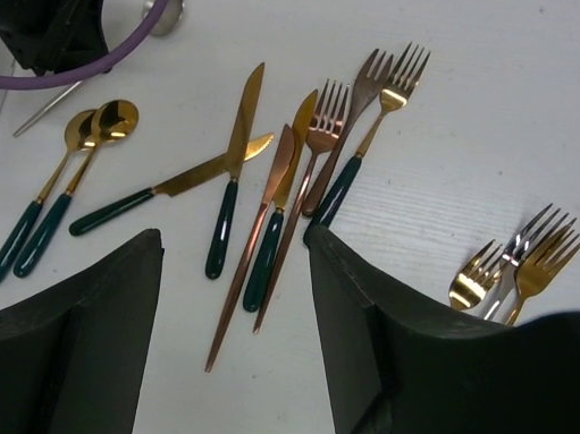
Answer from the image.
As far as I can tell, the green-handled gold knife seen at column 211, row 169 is 39.1 centimeters from the camera.
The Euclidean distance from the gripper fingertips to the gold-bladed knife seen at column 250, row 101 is 26.9 centimeters.
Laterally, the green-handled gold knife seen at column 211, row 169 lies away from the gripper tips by 2.8 centimeters left.
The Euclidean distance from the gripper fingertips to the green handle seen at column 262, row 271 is 21.6 centimeters.
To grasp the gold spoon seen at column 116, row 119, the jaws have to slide left.
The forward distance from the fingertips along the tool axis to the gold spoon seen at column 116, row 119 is 22.9 centimeters.
